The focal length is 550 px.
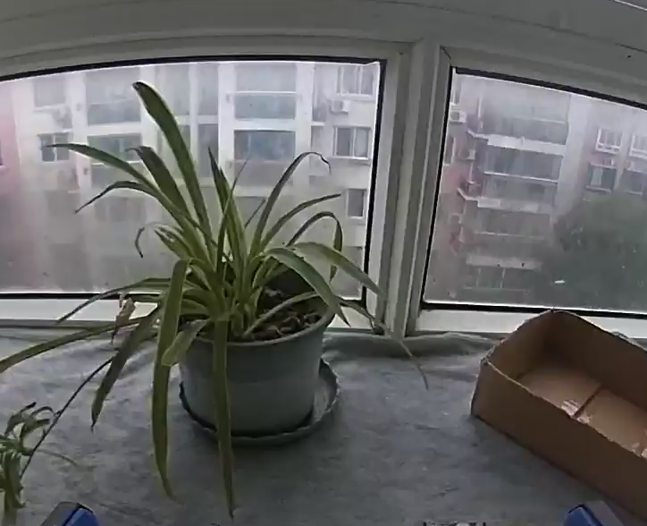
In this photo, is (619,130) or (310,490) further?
(619,130)

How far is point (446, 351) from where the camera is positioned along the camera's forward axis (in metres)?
0.60

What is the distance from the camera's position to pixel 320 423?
486 millimetres

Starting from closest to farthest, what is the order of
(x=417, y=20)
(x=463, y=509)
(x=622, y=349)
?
1. (x=463, y=509)
2. (x=417, y=20)
3. (x=622, y=349)

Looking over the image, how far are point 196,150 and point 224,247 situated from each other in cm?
19.6

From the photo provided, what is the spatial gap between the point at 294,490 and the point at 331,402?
10.8 cm

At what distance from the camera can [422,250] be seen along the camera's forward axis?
1.909 feet

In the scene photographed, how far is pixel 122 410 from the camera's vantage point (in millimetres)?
490

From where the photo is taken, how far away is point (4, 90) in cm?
53.0

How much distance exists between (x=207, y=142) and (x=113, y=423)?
301mm

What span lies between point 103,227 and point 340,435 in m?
0.36

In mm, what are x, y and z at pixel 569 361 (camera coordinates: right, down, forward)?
(282, 106, 577)

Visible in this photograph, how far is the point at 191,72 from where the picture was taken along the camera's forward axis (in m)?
0.54

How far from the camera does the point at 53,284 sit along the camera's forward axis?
640 mm

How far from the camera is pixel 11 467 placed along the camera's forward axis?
0.35 metres

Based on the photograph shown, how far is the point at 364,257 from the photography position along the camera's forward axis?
62.6 cm

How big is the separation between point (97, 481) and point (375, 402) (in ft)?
0.89

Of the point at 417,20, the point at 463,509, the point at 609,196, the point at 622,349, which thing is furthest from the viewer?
the point at 609,196

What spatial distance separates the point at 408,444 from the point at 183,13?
1.441 ft

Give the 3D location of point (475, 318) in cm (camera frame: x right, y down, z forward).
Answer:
(18.3, 6.4, 64.0)

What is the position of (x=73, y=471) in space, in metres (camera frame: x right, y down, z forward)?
(-0.217, 0.172, 0.413)

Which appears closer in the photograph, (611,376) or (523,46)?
(523,46)

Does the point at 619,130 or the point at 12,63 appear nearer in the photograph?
the point at 12,63
